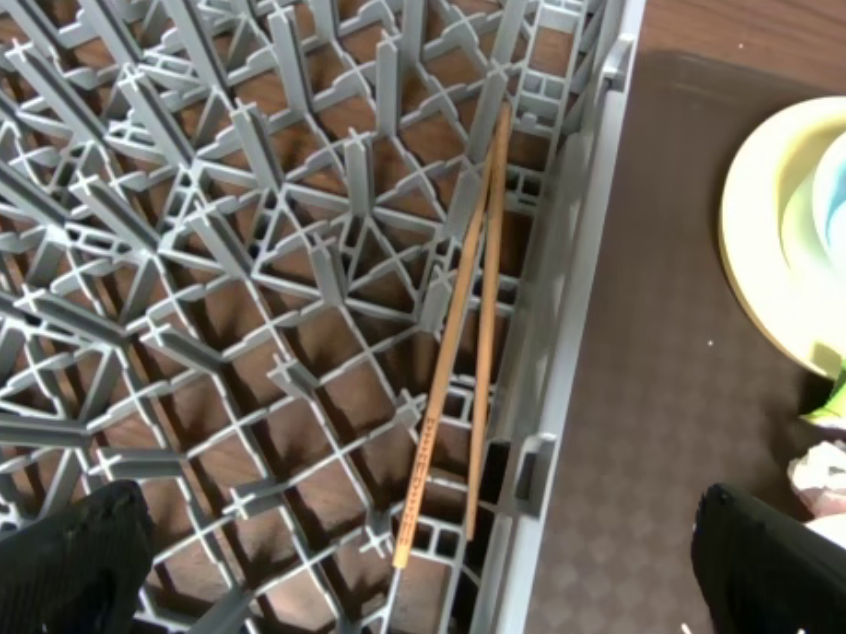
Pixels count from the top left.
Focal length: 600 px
Prompt: In the wrist camera image, what side-to-side and up-down translation aligns the tool tip with the wooden chopstick at (498, 150)? Reply in plain English.
Response: 4.8 cm to the right and 0.2 cm up in the gripper's frame.

Prompt: How far is it, along the gripper's heading, from the fingertips to the wooden chopstick at (498, 150)? Tell me briefly.
Response: Looks like 27.2 cm.

